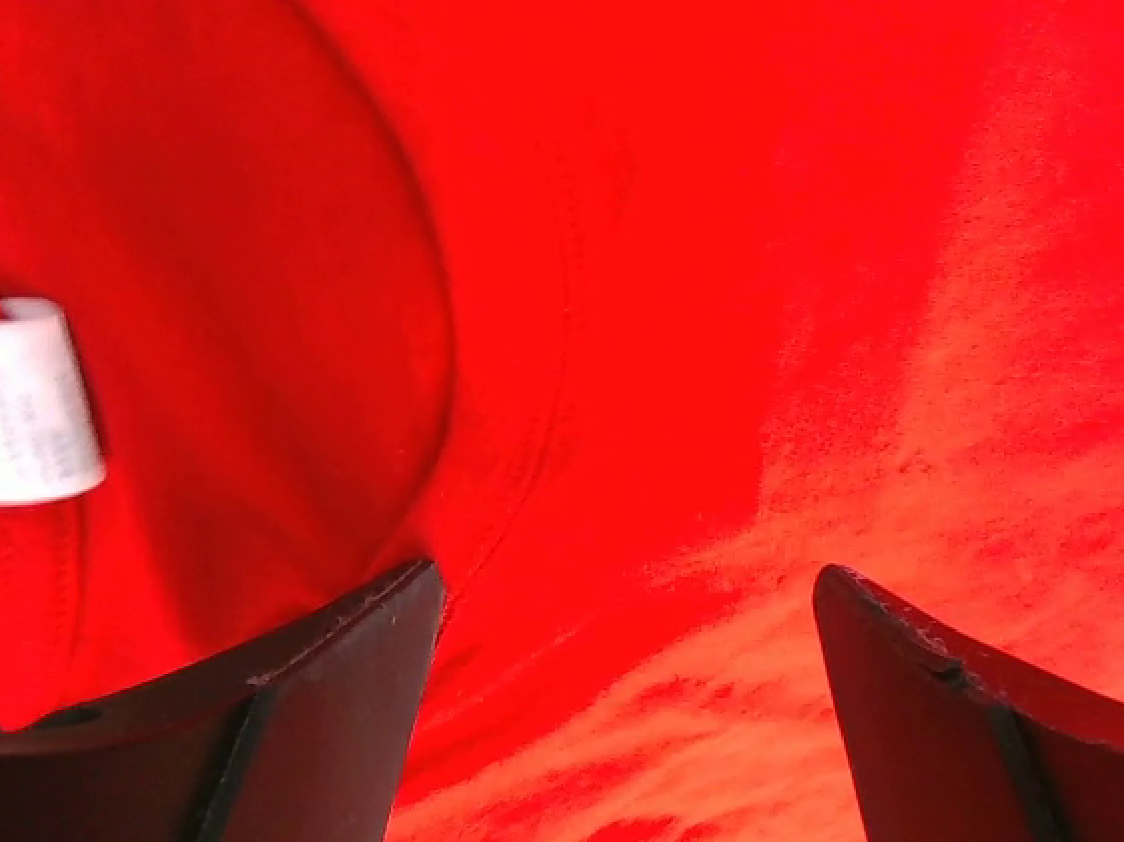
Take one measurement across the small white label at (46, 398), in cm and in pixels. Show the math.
True size: about 2.9 cm
Edge pixels: (46, 301), (46, 502)
Size in pixels = 502 - 301 = 201 px
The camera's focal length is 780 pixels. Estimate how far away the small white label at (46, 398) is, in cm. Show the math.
Depth = focal length * true size / size in pixels = 780 * 2.9 / 201 = 11.3 cm
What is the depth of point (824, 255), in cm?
14.7
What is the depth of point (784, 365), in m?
0.16
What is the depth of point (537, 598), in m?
0.16
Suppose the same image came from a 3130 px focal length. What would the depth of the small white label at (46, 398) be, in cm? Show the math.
Depth = focal length * true size / size in pixels = 3130 * 2.9 / 201 = 45.2 cm
